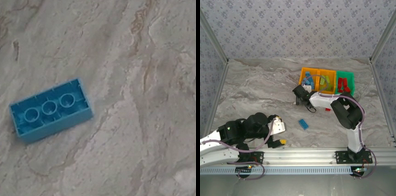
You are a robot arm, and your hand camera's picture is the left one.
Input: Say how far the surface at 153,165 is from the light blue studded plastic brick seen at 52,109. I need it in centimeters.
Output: Around 9.8 centimeters
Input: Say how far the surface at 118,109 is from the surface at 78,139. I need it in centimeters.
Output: Around 4.4 centimeters
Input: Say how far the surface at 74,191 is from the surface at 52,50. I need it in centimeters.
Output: Around 14.0 centimeters
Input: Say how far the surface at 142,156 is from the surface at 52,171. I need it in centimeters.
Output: Around 7.6 centimeters
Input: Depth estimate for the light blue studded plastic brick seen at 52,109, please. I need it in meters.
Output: Around 0.314 meters
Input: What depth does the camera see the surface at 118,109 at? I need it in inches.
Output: Around 12.5 inches
